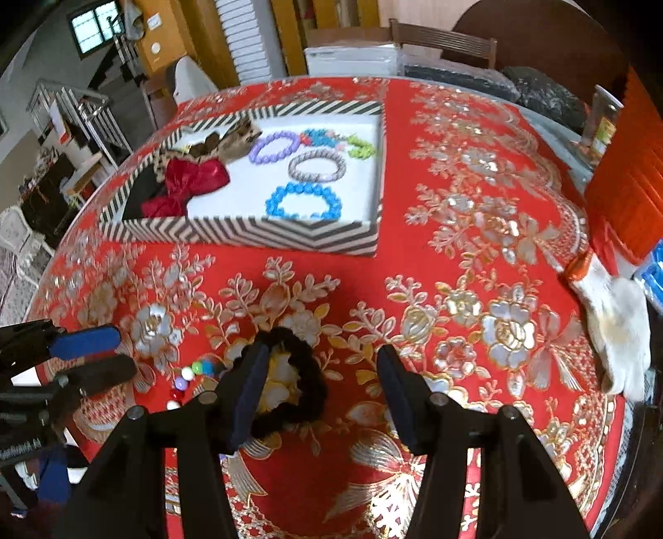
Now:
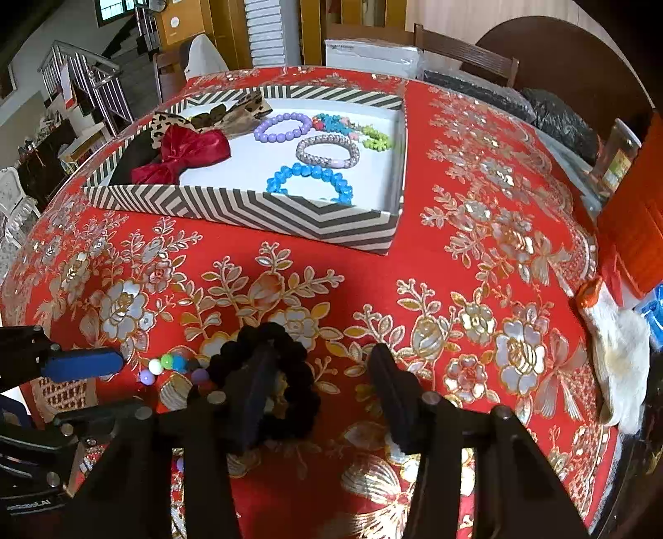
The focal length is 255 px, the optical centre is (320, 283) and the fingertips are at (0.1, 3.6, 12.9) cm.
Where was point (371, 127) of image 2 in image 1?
[355, 136]
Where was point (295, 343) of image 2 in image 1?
[301, 342]
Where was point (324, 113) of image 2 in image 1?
[310, 128]
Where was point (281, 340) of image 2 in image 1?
[289, 340]
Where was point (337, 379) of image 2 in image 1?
[340, 368]
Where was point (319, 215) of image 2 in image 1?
[310, 231]
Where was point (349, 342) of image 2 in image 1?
[347, 335]
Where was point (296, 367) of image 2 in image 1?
[303, 361]
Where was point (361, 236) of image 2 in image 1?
[350, 243]
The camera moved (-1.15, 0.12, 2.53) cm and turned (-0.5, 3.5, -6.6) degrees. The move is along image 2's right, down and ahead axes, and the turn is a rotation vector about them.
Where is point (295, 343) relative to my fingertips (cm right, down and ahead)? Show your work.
Same point in image 1: (301, 342)
Lens distortion: small
Corrected for the turn = (301, 342) rotated by (0.5, -3.5, 6.6) degrees = (279, 337)
Shift in x = 279 − 295 = -16 px
Pixels from centre = 279 − 320 = -41 px
Depth = (focal length × move right − pixels from centre × move ahead) ÷ shift = (255 × (-1.15) − (-41) × 2.53) ÷ (-16) = (-293.25 − (-103.73)) ÷ (-16) = -189.52 ÷ (-16) = 11.8 cm
Right of the camera = (x − centre x) × depth ÷ focal length = (295 − 320) × 11.8 ÷ 255 = -1.2 cm
Down from the camera = (y − centre y) × depth ÷ focal length = (343 − 283) × 11.8 ÷ 255 = 2.8 cm
From the fingertips = (right, down, depth) − fingertips = (-1.2, 2.8, 11.8) − (0.1, 3.6, 12.9) = (-1.3, -0.8, -1.1) cm
Between the fingers? maybe
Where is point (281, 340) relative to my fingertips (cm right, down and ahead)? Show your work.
Same point in image 1: (289, 340)
Lens distortion: small
Corrected for the turn = (289, 340) rotated by (0.5, -3.5, 6.6) degrees = (267, 333)
Shift in x = 267 − 281 = -14 px
Pixels from centre = 267 − 320 = -53 px
Depth = (focal length × move right − pixels from centre × move ahead) ÷ shift = (255 × (-1.15) − (-53) × 2.53) ÷ (-14) = (-293.25 − (-134.09)) ÷ (-14) = -159.16 ÷ (-14) = 11.4 cm
Right of the camera = (x − centre x) × depth ÷ focal length = (281 − 320) × 11.4 ÷ 255 = -1.7 cm
Down from the camera = (y − centre y) × depth ÷ focal length = (340 − 283) × 11.4 ÷ 255 = 2.5 cm
From the fingertips = (right, down, depth) − fingertips = (-1.7, 2.5, 11.4) − (0.1, 3.6, 12.9) = (-1.8, -1.1, -1.5) cm
Between the fingers? maybe
